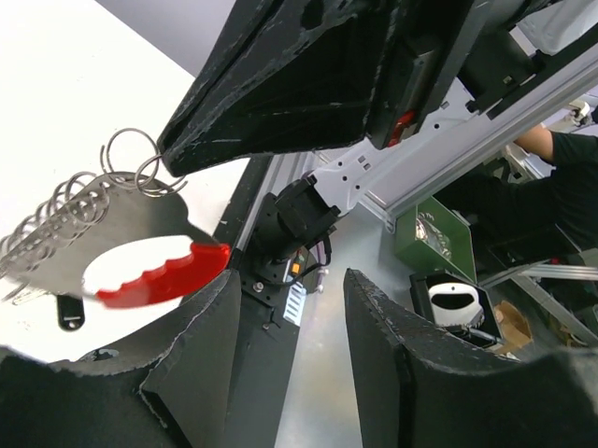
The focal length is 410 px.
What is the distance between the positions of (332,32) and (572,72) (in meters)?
0.683

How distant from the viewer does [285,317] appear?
55.8cm

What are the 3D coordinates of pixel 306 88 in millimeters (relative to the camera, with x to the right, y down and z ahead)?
(3, -50, 151)

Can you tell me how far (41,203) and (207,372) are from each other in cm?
42.7

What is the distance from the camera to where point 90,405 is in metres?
0.047

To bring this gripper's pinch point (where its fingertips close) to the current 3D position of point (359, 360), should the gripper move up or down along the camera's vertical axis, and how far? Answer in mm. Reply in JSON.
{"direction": "down", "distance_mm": 19}

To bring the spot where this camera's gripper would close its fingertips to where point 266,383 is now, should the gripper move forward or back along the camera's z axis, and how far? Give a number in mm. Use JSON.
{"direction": "forward", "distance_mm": 337}

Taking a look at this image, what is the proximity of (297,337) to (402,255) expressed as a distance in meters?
0.353

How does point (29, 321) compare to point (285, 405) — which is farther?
point (285, 405)

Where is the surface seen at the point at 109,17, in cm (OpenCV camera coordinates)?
(-31.0, -33.9, 66.1)

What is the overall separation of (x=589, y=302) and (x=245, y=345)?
12.417 ft

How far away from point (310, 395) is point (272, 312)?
118 mm

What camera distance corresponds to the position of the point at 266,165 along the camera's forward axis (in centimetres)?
72.5

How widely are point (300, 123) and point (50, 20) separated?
60.1 cm

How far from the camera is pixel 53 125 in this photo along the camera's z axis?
48.9 centimetres

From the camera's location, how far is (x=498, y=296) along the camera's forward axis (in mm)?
3009

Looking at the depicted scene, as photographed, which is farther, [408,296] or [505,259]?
[505,259]

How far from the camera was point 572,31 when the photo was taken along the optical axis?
0.338 m

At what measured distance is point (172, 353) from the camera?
0.240 feet

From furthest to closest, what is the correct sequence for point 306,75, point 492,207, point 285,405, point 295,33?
point 492,207 → point 285,405 → point 306,75 → point 295,33

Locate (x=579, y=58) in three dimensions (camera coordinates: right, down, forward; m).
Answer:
(0.436, -0.257, 0.625)

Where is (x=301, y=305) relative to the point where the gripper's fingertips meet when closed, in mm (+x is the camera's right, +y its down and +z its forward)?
(5, 99, 442)

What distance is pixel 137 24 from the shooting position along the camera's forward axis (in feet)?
2.378

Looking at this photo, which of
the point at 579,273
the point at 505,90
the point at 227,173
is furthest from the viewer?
the point at 579,273

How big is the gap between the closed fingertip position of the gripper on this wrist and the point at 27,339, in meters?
0.330

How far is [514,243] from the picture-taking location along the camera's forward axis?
189.5 centimetres

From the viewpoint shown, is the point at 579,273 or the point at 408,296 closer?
the point at 408,296
